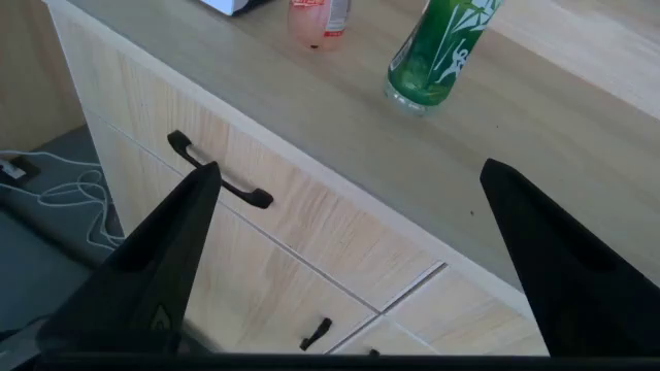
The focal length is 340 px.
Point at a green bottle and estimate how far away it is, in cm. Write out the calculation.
Pixel: (429, 60)
Opposite edges: (412, 31), (465, 61)
Size in the image = √((465 - 412)² + (61 - 31)²) = 61 px
Physical size ≈ 5.6 cm
Distance from the camera = focal length × physical size / size in the image = 340 × 5.6 / 61 = 31.2 cm
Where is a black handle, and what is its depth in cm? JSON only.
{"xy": [258, 197], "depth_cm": 35.0}
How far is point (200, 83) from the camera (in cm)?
31.0
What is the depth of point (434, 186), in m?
0.32
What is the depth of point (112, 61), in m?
0.33
